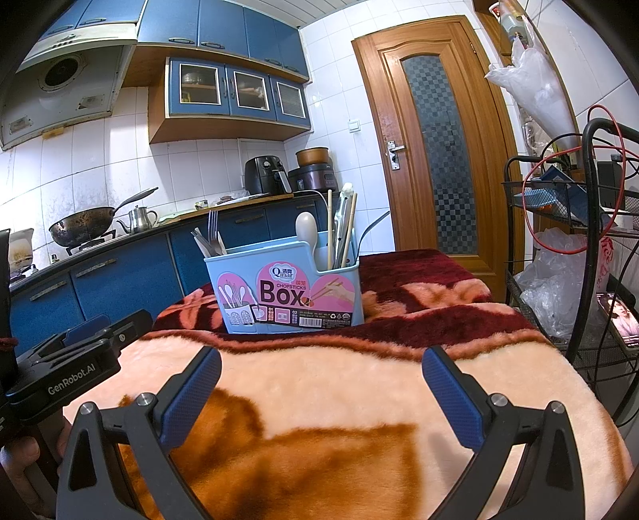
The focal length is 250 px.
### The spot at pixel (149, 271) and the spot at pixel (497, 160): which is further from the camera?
The farther one is the spot at pixel (497, 160).

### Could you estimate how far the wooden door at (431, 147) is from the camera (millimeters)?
Looks like 1158 mm.

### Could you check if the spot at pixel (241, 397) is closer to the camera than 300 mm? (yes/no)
Yes.

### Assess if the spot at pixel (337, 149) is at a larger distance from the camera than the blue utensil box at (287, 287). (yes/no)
Yes.

